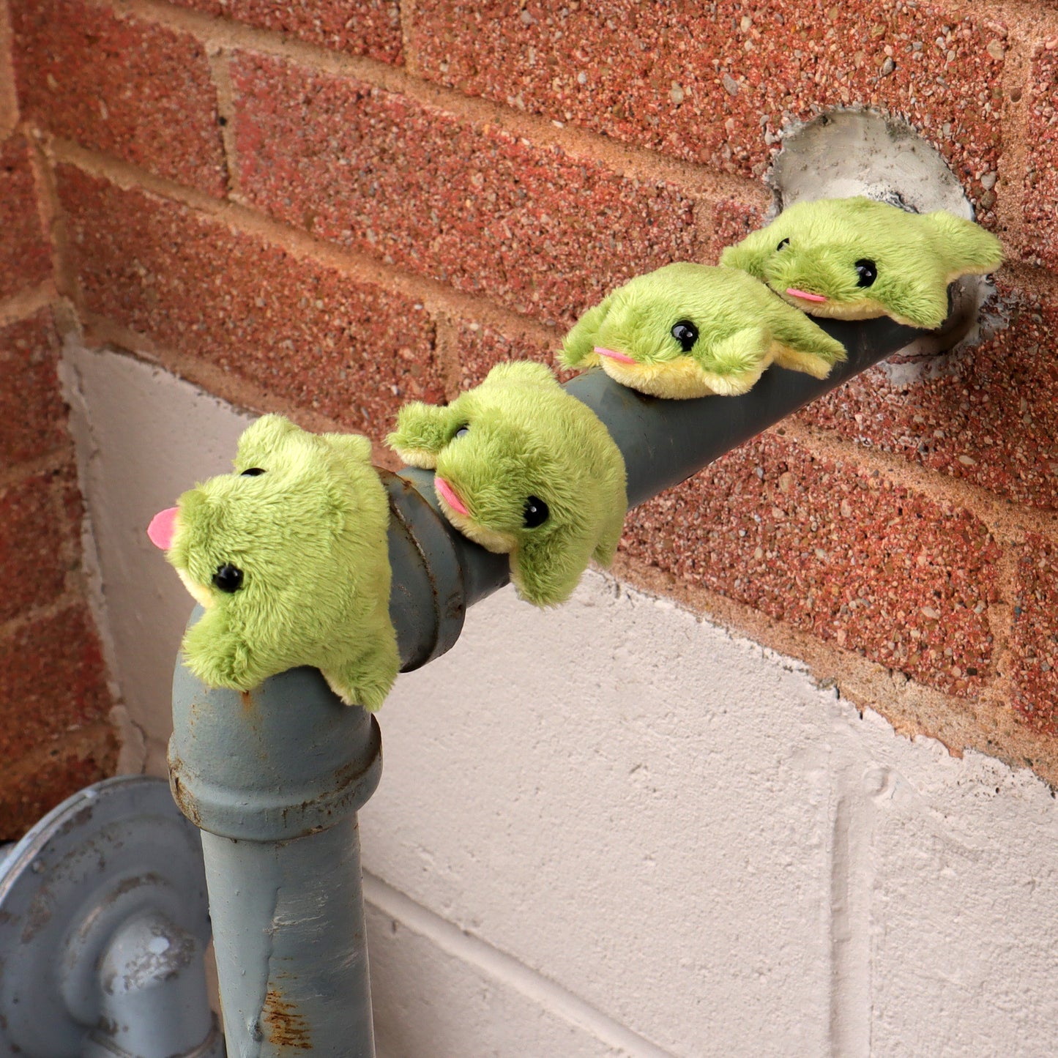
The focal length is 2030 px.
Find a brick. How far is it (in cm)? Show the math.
Position in the image: (447, 192)
Opposite edges: (238, 123), (689, 256)
Span in the image = √((689 - 238)² + (256 - 123)²) = 470 px
Actual span ≈ 22.6 cm
Depth = focal length × actual span / span in the image = 2030 × 22.6 / 470 = 97.6 cm
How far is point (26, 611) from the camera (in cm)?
134.2
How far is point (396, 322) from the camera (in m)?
1.033
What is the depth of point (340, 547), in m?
0.579
